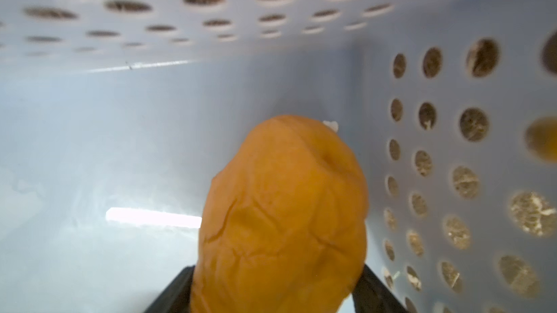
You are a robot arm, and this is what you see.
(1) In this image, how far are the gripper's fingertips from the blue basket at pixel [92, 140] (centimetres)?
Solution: 9.7
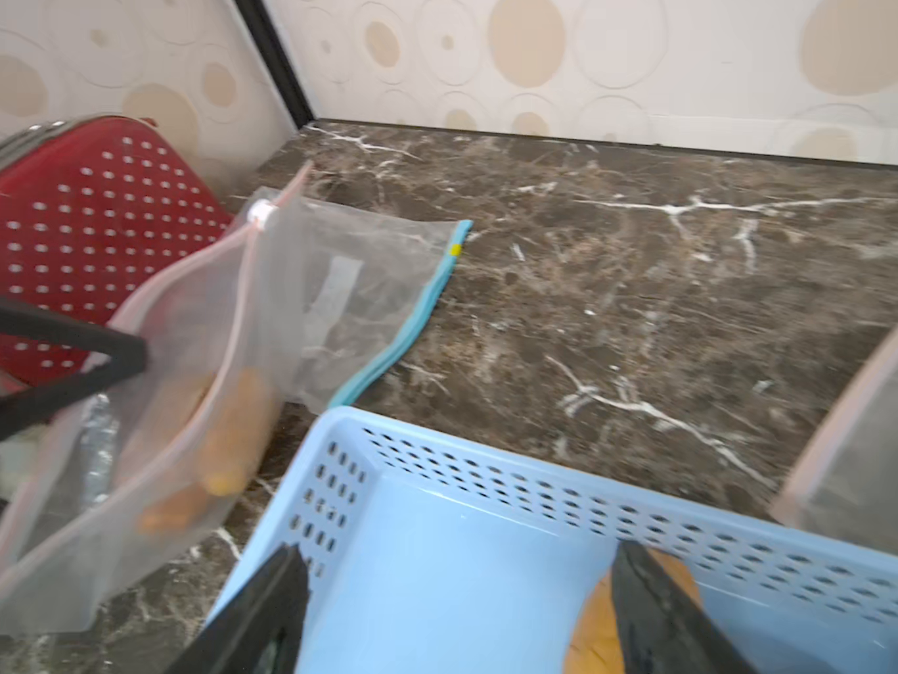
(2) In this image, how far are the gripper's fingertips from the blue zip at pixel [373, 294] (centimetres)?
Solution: 37.9
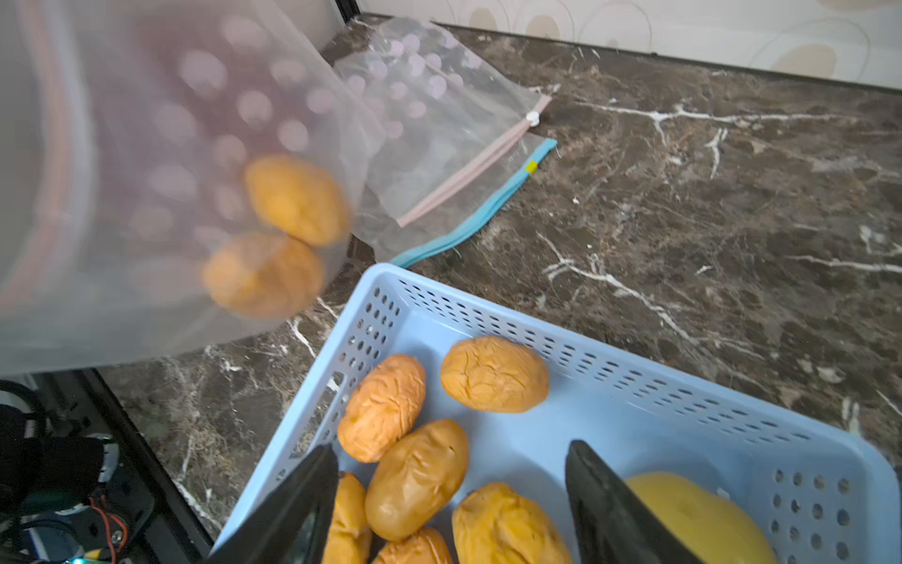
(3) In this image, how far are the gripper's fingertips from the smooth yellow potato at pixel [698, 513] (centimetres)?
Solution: 19.8
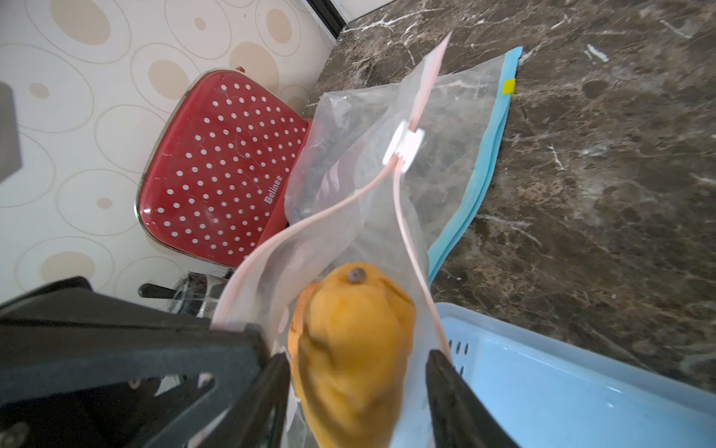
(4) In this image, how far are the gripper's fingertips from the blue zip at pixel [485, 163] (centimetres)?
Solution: 21.0
